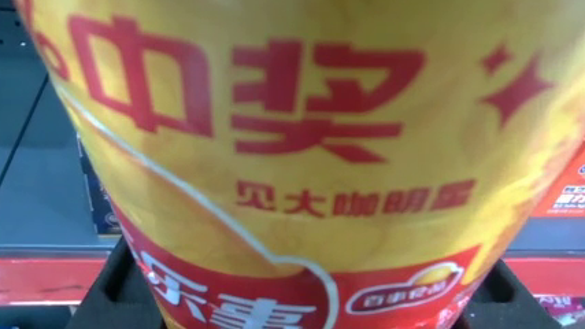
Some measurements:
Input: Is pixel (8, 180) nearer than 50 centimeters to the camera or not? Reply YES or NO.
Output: YES
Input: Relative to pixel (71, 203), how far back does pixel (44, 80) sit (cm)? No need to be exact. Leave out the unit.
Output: 12
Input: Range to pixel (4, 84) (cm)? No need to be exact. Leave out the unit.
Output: 49
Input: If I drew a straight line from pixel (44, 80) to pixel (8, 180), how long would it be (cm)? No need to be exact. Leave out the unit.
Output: 16
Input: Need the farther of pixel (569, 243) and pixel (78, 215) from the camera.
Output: pixel (569, 243)
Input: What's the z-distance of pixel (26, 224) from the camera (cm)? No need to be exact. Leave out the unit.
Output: 35
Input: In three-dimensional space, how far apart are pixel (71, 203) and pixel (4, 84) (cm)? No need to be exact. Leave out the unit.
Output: 21
